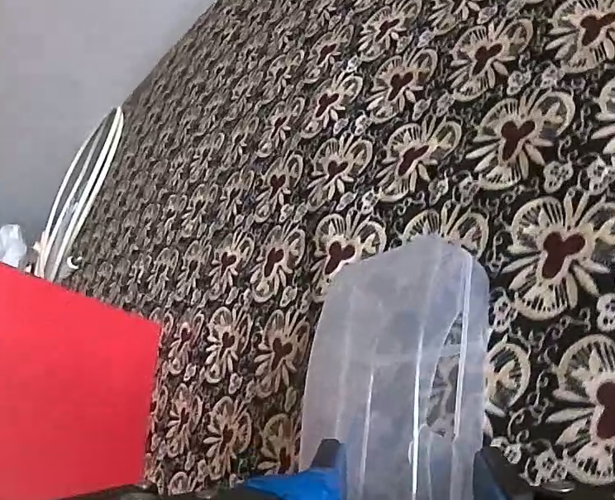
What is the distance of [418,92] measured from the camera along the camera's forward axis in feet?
0.866

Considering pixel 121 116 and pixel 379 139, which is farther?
pixel 121 116

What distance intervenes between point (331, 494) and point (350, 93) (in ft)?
0.781

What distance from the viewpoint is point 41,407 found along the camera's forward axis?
1.038 feet

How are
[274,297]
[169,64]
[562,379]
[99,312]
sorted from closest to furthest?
[562,379], [274,297], [99,312], [169,64]

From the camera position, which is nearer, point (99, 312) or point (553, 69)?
point (553, 69)

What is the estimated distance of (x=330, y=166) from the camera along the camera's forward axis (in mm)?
293

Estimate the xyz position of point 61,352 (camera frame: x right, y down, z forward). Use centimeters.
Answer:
(-14.6, 5.6, 33.9)

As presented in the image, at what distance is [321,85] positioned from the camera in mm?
336

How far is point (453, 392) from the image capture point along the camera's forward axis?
155 mm

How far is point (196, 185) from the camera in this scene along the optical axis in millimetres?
439

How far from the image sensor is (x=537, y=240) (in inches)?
7.07

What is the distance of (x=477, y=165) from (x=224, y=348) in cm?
16.3

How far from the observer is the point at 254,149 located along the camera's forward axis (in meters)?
0.379

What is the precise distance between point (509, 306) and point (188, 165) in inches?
13.41

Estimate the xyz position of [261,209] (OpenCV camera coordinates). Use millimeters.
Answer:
(-25, -22, 334)

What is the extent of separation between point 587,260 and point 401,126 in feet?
0.406

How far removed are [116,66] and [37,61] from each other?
0.118m

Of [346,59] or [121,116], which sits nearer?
[346,59]

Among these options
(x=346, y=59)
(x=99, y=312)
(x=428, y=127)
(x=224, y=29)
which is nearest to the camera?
(x=428, y=127)

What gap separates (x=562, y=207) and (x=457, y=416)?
0.241 feet

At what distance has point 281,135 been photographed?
1.163 feet

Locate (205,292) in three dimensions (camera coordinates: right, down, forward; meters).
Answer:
(-0.059, 0.024, 0.354)
